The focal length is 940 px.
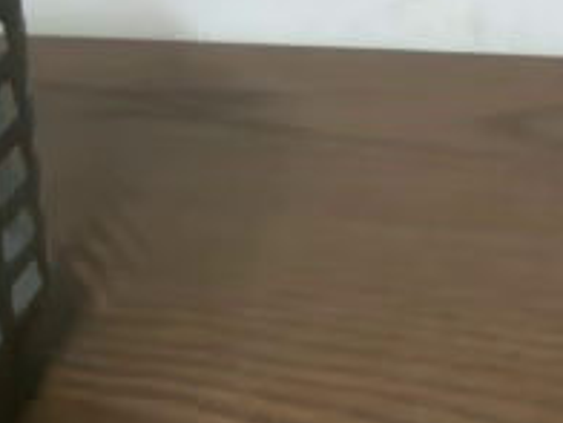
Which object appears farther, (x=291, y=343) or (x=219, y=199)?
(x=219, y=199)

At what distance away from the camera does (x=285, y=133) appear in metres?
0.53

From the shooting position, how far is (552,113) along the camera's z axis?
523mm

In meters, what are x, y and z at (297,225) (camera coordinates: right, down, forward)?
(0.009, 0.007, 0.453)

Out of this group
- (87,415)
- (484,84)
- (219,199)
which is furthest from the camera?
(484,84)

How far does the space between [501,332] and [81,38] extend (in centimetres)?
42.1

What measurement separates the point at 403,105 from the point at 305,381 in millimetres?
237

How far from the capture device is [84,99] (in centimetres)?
59.5

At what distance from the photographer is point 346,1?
61.7 cm

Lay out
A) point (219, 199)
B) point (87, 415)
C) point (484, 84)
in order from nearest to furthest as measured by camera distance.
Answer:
point (87, 415) → point (219, 199) → point (484, 84)

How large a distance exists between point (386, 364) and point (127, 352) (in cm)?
10.5

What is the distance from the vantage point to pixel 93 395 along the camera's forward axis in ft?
1.21

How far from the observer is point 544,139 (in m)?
0.50

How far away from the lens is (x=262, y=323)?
0.39m

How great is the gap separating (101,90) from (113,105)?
0.02 meters

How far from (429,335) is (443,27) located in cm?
29.1

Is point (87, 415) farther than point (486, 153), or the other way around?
point (486, 153)

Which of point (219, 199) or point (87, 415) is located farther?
point (219, 199)

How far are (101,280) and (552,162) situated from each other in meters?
0.23

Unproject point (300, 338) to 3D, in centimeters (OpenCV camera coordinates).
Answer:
(0.9, 5.1, 38.3)

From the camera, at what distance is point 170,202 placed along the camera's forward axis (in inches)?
18.97

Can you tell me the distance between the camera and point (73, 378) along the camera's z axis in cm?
37.7

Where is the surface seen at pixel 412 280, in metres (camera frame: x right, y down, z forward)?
(0.058, 0.030, 0.406)
